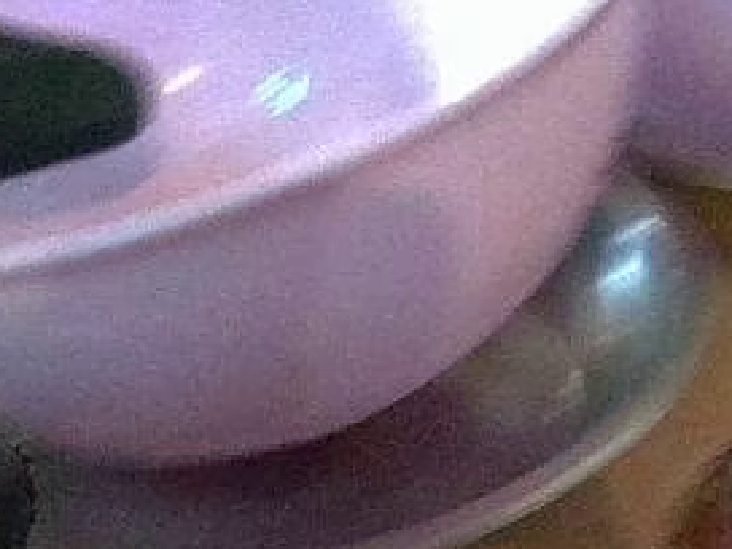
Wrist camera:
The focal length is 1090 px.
Which is the closer of the two, point (596, 458) or point (141, 187)?
A) point (596, 458)
B) point (141, 187)
A
Which is the closer of the two, point (577, 313) or point (44, 370)?
A) point (44, 370)
B) point (577, 313)
A
Which is the closer of the two, point (189, 114) or point (281, 364)?
A) point (189, 114)
B) point (281, 364)
B
distance from camera to point (57, 20)?
A) 0.85 meters
B) 0.43 meters
C) 0.22 meters
C
Straight-line distance, point (44, 370) to point (189, 114)?
A) 0.06 meters
B) 0.17 meters
C) 0.10 meters
D) 0.04 meters
C
